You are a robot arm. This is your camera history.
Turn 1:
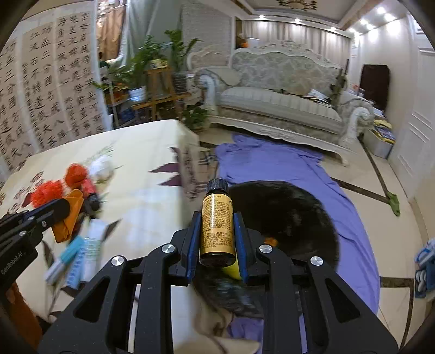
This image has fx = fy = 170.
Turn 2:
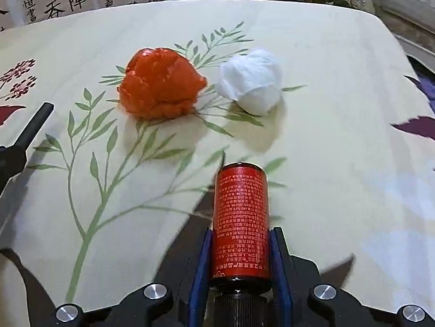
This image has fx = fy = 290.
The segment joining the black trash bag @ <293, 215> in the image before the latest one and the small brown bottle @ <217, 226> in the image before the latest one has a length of 29 cm.
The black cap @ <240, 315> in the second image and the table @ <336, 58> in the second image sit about 23 cm from each other.
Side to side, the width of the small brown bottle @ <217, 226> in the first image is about 2 cm.
